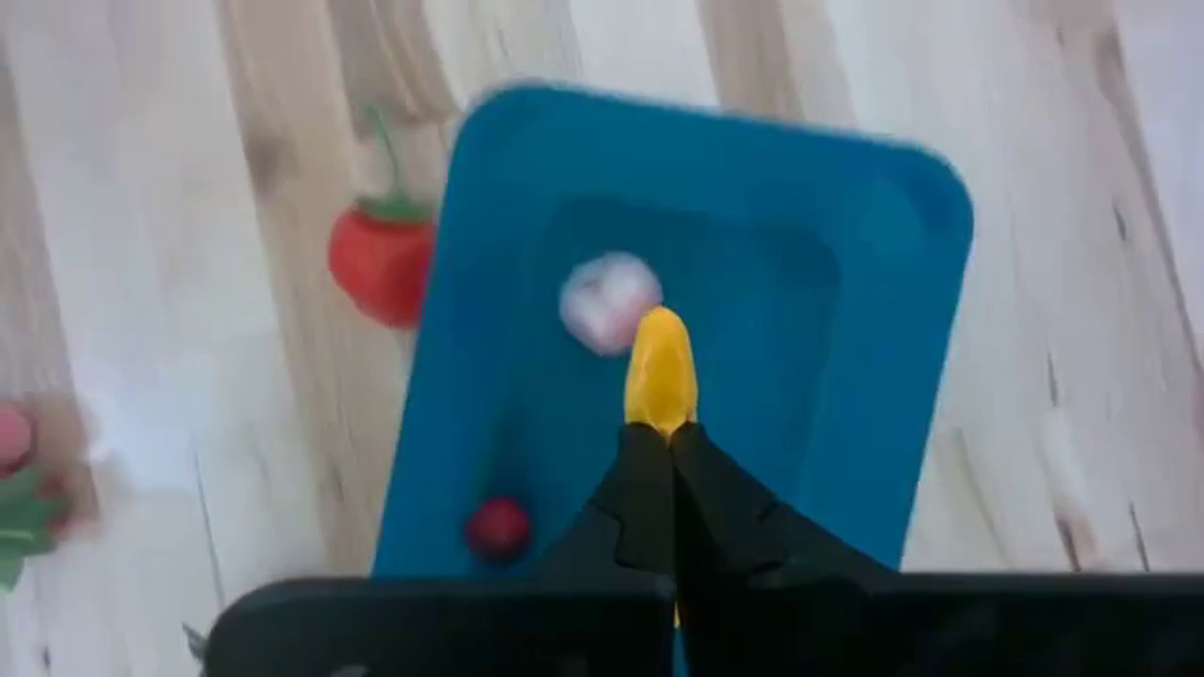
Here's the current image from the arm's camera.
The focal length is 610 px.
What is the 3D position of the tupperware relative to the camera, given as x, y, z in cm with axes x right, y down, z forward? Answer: (7.6, -0.1, 20.8)
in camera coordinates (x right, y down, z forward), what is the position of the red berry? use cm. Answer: (-3.7, 6.4, 21.1)
